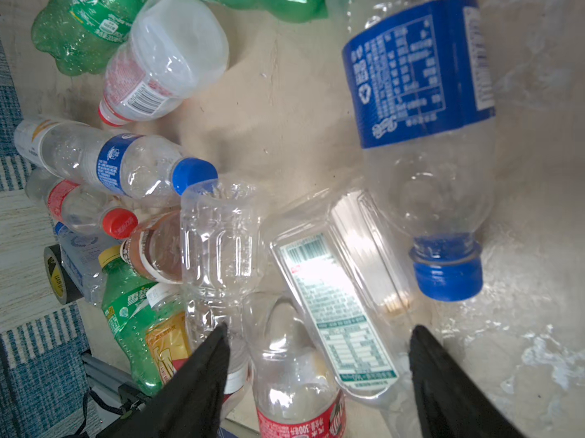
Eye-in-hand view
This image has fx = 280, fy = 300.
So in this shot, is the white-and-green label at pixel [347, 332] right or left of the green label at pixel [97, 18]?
right

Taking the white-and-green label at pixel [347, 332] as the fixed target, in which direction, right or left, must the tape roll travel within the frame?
right

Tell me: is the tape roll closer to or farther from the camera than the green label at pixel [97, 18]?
farther

